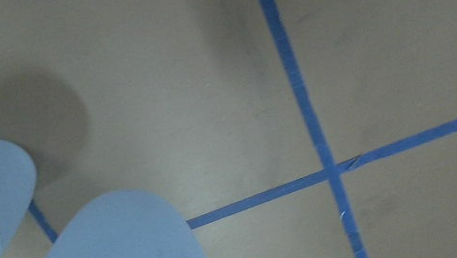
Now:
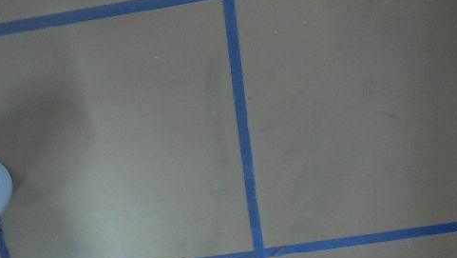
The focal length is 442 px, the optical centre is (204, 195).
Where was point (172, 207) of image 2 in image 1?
[215, 142]
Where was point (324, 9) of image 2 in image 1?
out of view
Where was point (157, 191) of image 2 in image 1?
[193, 129]
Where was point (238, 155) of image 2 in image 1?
[280, 59]
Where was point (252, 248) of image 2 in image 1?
[321, 168]
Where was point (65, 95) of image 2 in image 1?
[54, 44]
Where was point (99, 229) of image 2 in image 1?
[141, 188]
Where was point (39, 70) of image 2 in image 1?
[15, 23]
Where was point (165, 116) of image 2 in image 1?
[178, 35]
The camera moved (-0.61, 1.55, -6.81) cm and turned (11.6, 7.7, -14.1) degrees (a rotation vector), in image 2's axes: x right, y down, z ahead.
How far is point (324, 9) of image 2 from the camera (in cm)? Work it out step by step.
Match in image 1: out of view, so can't triangulate
Estimated depth ~ 36.3 cm
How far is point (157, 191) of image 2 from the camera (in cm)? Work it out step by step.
Match in image 1: (193, 129)
Lens distortion: small
With the camera's turn undone = (193, 129) rotated by (-11.6, -7.7, 14.1) degrees = (139, 210)
Shift in y = 210 - 191 = 19 px
Pixels from centre = 210 - 195 = 15 px
Depth = (focal length * move down - pixels from centre * move ahead) / shift = (442 * 1.55 - 15 * (-6.81)) / 19 = (685.1 - (-102.15)) / 19 = 787.25 / 19 = 41.4 cm
